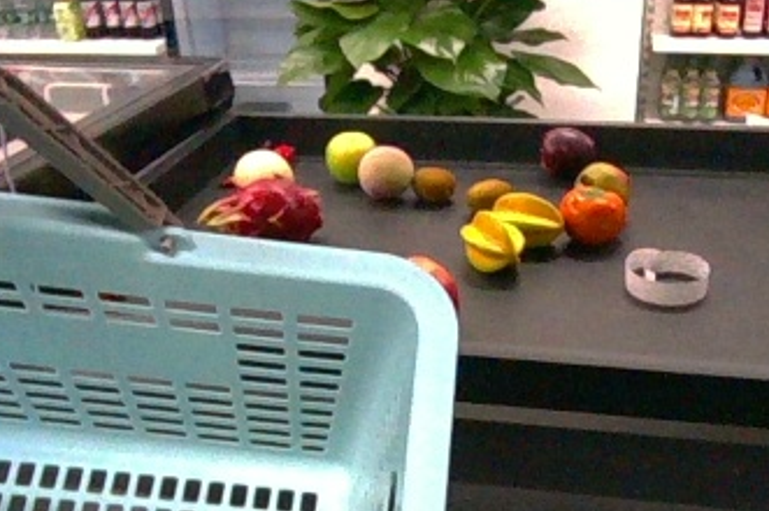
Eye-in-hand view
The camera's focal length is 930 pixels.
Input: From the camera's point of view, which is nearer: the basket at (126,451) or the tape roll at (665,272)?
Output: basket
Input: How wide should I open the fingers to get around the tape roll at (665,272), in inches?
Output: 3.9
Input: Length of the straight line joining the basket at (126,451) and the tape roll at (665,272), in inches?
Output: 28.7
